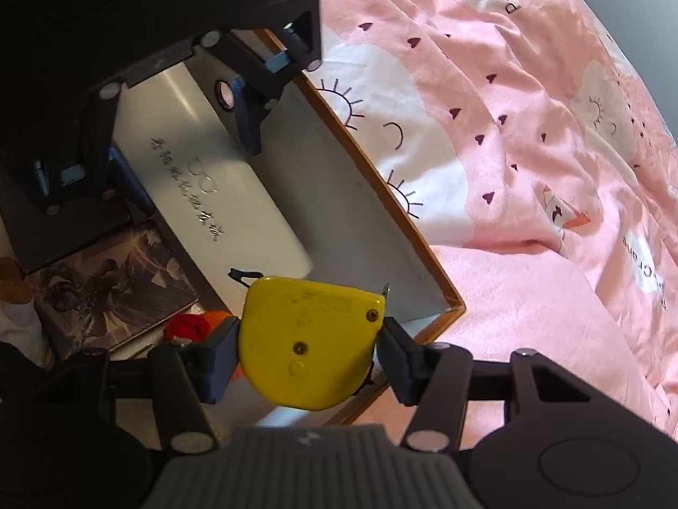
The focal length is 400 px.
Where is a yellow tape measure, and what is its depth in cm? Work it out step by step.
Position in the image: (313, 342)
Opposite edges: (296, 409), (318, 282)
Size in the image = √((318 − 296)² + (409 − 282)²) = 129 px
Real size ≈ 4.5 cm
Depth = focal length × real size / size in the image = 400 × 4.5 / 129 = 14.0 cm
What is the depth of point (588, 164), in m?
0.469
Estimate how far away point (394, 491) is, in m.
0.043
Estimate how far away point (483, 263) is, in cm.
29.7
